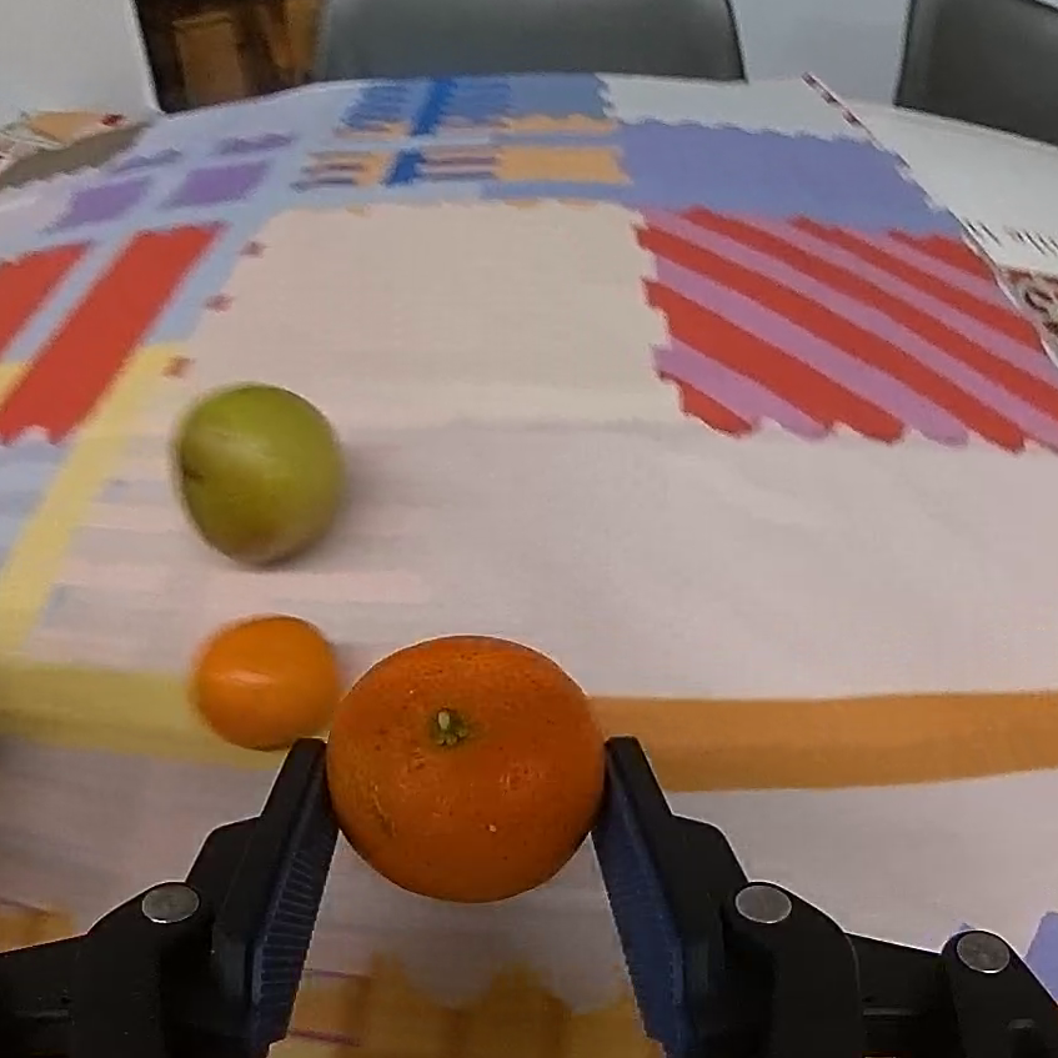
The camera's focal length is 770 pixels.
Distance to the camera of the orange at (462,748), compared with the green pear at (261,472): closer.
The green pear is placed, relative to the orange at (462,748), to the left in this shot.
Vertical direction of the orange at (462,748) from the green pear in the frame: down
